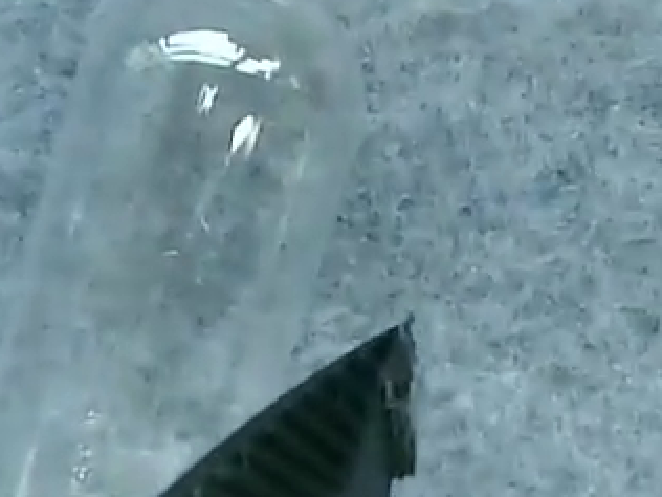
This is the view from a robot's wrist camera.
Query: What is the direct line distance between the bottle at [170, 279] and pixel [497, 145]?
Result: Roughly 6.1 cm.
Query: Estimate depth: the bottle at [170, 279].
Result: Roughly 16.9 cm.
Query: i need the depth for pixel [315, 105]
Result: Roughly 15.9 cm.
